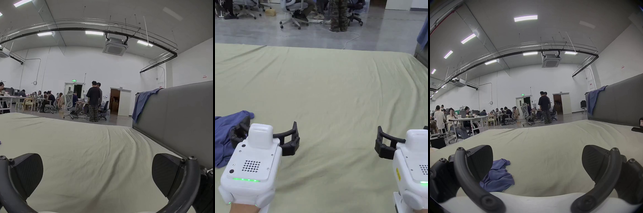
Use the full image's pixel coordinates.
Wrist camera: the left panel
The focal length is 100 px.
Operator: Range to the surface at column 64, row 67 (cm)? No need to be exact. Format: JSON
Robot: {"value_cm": 677}
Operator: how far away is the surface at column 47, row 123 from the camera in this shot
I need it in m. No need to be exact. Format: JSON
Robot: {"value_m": 0.97}
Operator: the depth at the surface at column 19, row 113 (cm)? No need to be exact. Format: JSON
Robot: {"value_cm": 112}
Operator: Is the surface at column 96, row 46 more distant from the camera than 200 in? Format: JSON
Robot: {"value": true}
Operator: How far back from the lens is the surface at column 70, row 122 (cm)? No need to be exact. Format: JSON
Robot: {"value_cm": 126}
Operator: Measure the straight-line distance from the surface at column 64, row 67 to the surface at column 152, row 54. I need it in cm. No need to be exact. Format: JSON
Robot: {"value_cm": 726}
